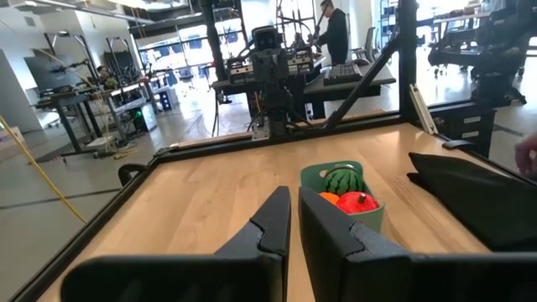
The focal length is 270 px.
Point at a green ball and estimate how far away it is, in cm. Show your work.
Location: (344, 179)
Edges: (324, 184), (361, 175)
Span in the image = √((361 - 324)² + (184 - 175)²) = 38 px
Physical span ≈ 5.9 cm
Distance = focal length × physical span / span in the image = 270 × 5.9 / 38 = 41.9 cm
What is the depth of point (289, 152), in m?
0.678
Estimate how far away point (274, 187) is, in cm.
52.8
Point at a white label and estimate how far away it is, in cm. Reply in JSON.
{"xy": [471, 120], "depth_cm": 73.8}
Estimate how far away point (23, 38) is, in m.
4.102
